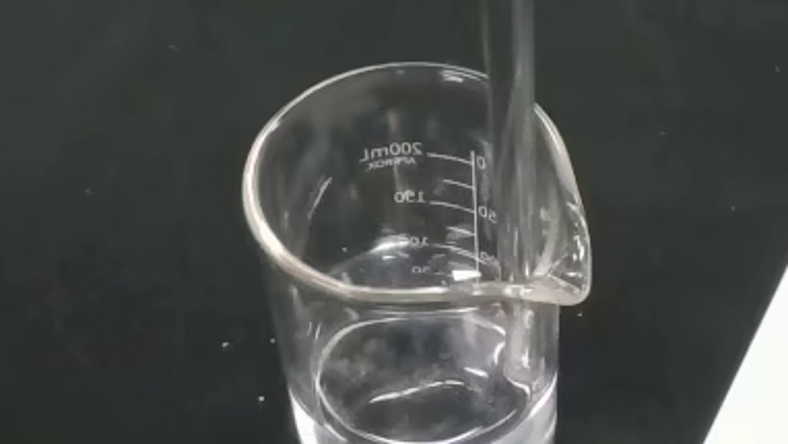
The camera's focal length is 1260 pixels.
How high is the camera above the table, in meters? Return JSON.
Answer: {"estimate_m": 0.288}
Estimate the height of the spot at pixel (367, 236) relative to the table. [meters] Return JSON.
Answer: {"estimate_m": 0.052}
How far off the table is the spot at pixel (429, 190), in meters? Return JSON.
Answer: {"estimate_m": 0.064}
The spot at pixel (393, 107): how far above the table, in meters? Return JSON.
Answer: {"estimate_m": 0.090}
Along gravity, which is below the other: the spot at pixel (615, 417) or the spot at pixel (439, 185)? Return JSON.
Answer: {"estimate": "spot at pixel (615, 417)"}
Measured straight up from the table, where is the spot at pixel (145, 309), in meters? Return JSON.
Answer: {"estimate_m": 0.000}
